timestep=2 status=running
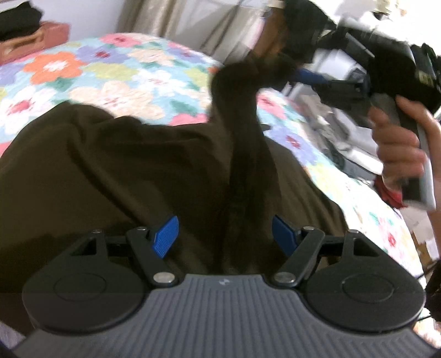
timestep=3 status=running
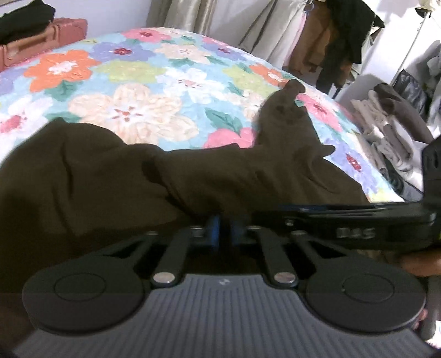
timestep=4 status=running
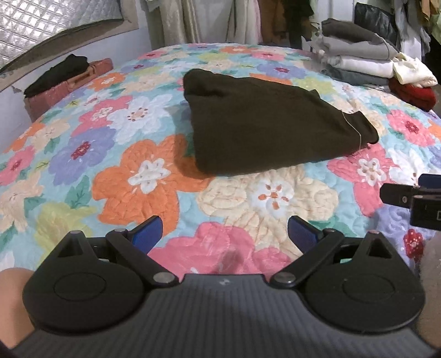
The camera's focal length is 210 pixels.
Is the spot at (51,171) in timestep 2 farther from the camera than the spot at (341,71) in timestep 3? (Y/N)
N
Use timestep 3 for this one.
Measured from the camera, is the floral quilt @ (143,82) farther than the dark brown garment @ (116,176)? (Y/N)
Y
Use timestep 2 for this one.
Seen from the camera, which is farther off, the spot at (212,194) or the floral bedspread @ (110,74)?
the floral bedspread @ (110,74)
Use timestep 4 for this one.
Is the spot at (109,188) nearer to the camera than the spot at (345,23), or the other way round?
the spot at (109,188)
